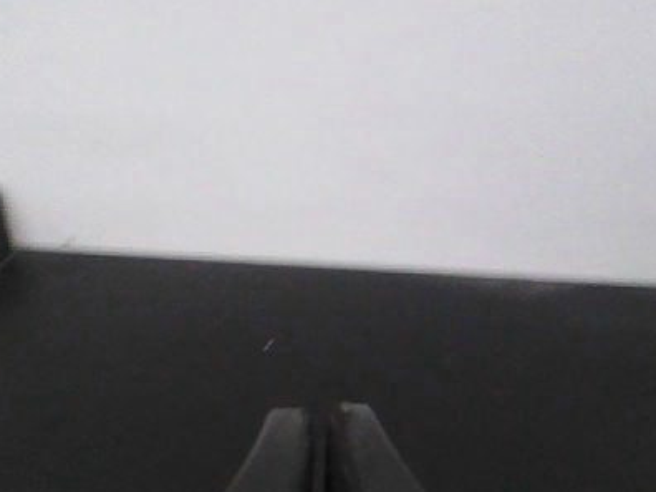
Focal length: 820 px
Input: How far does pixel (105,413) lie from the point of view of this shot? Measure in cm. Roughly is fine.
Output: ~63 centimetres
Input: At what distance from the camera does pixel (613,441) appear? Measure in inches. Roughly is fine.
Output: ~25 inches
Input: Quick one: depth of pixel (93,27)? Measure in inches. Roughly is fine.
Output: ~29 inches
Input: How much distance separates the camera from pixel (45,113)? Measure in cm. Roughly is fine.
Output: ~77 centimetres
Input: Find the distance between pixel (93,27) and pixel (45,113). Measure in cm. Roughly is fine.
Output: ~10 centimetres
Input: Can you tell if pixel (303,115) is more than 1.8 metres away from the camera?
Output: No
